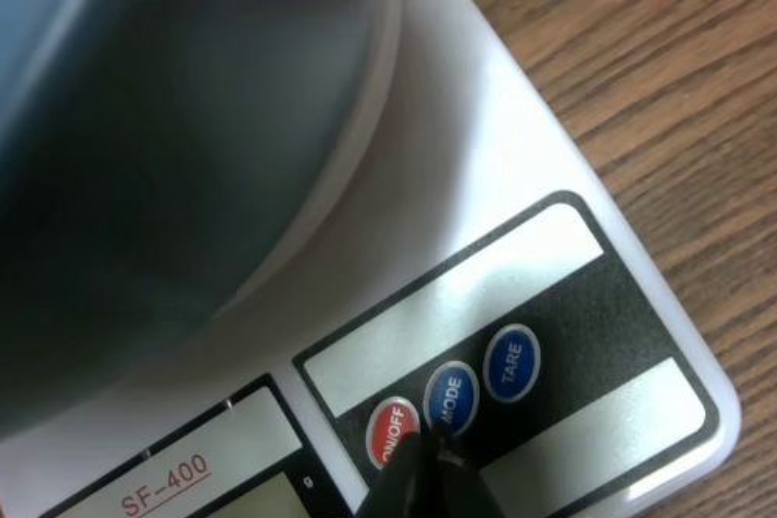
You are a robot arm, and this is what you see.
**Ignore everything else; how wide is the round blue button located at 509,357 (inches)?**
It measures about 0.4 in.

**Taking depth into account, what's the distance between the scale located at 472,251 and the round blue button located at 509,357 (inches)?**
Estimated: 0.9 in.

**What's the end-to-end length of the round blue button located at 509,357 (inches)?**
close to 0.6 in

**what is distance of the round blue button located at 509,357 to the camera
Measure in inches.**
That's 4.0 in.

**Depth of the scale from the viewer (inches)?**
4.1 in.

